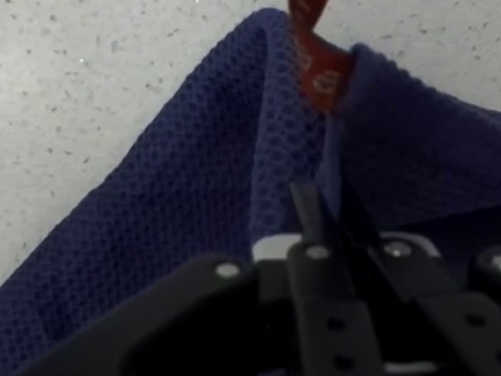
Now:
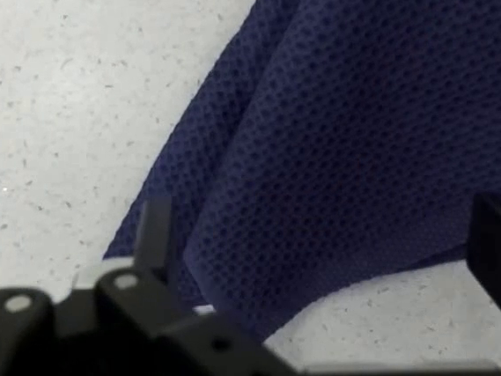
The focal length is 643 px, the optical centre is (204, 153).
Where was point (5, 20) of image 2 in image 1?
out of view
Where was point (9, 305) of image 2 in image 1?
on the gripper
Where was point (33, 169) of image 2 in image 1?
out of view
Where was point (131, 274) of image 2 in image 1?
on the gripper
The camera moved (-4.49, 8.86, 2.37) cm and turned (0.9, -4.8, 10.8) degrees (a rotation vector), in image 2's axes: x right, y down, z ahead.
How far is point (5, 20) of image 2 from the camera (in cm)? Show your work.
In image 1: out of view, so can't triangulate
Estimated depth ≈ 26.6 cm
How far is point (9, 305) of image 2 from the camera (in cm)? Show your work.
In image 1: it moves with the camera, so can't triangulate
Estimated depth ≈ 11.1 cm
